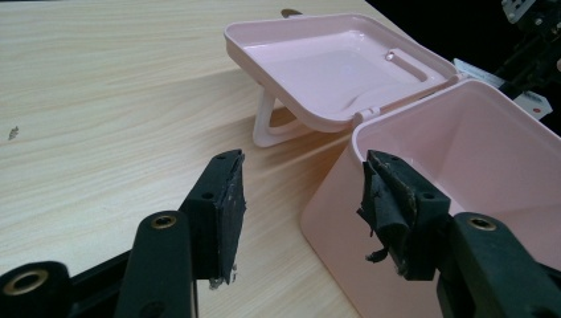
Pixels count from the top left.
<question>Estimate how far from the lens the spot at (65,73) is. A rough figure will do.</question>
<answer>314 millimetres</answer>
<question>Estimate how far from the lens the spot at (364,133) is. A rough figure will do.</question>
<answer>204 millimetres</answer>
<question>Estimate how far from the lens the spot at (61,200) is. A rough figure will do.</question>
<answer>236 millimetres</answer>
<question>Estimate how far from the lens the spot at (56,41) is. A rough figure will do.</question>
<answer>339 millimetres</answer>
